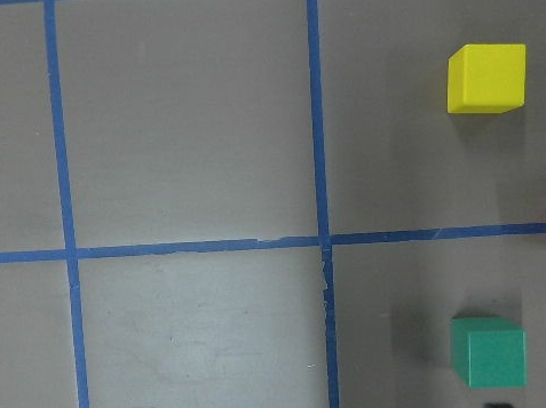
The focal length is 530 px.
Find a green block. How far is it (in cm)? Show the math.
Position in the image: (489, 345)
Edges: (451, 352), (525, 352)
Size in the image = 525 − 451 = 74 px
Real size ≈ 6.3 cm
Distance from the camera = focal length × real size ÷ size in the image = 530 × 6.3 ÷ 74 = 45.1 cm
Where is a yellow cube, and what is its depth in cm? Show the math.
Position in the image: (485, 84)
Edges: (448, 78), (524, 78)
Size in the image = 524 − 448 = 76 px
Real size ≈ 6.2 cm
Distance from the camera = focal length × real size ÷ size in the image = 530 × 6.2 ÷ 76 = 43.2 cm
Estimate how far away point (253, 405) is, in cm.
50.7
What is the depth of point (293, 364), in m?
0.503
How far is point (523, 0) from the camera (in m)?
0.472
